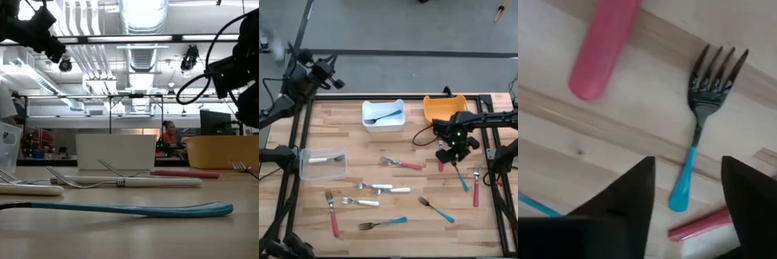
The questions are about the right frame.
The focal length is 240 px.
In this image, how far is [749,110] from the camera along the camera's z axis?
13.3 cm

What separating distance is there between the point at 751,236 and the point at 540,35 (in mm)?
132

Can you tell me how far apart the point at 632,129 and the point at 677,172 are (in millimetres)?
55

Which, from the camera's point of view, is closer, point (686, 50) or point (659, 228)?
point (686, 50)

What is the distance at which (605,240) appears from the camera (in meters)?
0.048

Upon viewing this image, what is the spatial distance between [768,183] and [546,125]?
15.2 cm

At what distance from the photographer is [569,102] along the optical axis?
0.155m

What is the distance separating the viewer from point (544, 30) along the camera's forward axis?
12.4 cm

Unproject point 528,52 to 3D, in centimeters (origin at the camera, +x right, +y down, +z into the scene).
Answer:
(-6.4, -4.2, 13.5)

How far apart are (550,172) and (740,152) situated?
0.539 ft

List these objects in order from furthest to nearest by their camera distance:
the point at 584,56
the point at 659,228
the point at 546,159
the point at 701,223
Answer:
1. the point at 659,228
2. the point at 701,223
3. the point at 546,159
4. the point at 584,56

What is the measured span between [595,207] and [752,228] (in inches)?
1.96

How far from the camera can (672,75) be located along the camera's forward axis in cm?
12.7

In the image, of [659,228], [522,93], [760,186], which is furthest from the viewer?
[659,228]

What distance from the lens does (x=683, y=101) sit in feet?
0.452

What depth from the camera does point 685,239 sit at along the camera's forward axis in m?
0.260

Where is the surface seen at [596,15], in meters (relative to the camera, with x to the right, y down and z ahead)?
(-0.023, -0.053, 0.111)

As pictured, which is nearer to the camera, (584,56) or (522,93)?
(584,56)

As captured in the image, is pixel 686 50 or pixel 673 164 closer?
pixel 686 50

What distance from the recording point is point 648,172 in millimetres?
88

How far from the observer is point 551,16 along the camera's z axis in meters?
0.117

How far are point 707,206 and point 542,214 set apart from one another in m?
0.193

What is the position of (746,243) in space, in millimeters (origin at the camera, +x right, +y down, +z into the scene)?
(34, 40, 78)
